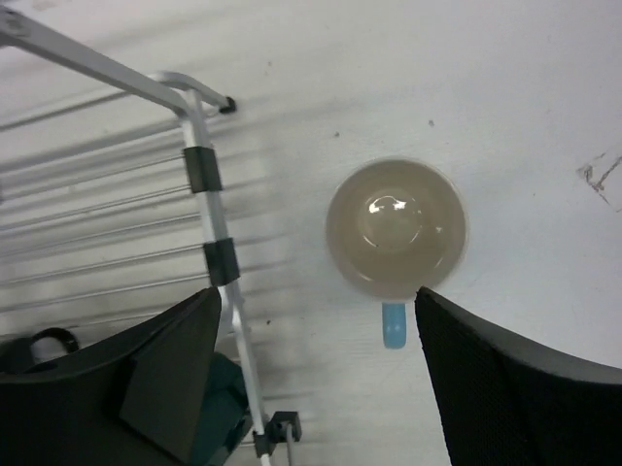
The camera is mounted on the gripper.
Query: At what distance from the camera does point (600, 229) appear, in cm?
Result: 29.3
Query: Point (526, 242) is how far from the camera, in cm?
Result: 30.2
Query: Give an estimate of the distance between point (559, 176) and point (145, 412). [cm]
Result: 31.9
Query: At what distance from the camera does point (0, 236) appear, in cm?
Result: 37.6
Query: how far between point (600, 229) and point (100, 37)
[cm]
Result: 45.2
